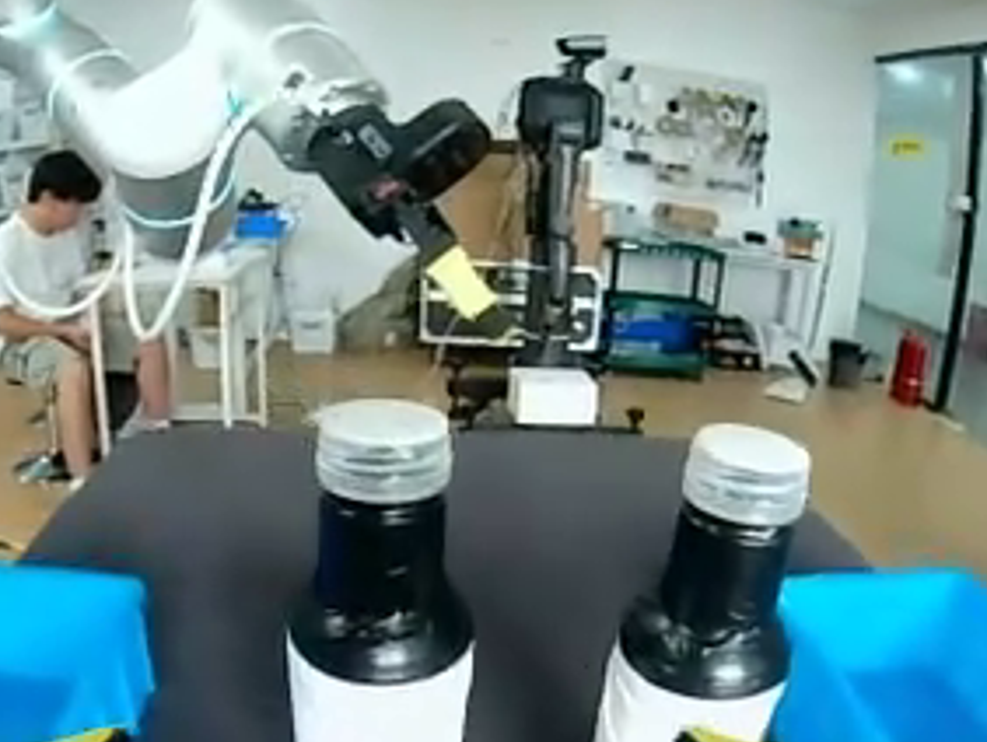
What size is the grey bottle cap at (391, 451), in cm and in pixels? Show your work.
Physical size ~ 3.7 cm
Edges: (320, 451), (449, 451)
Size in pixels = 449 - 320 = 129 px
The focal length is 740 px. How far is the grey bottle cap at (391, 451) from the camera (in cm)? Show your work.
Depth = focal length * physical size / size in pixels = 740 * 3.7 / 129 = 21.2 cm
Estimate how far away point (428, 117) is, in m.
0.460
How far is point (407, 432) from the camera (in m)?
0.210
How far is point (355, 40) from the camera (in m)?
3.823
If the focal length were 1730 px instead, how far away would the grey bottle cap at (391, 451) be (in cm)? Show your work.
Depth = focal length * physical size / size in pixels = 1730 * 3.7 / 129 = 49.6 cm
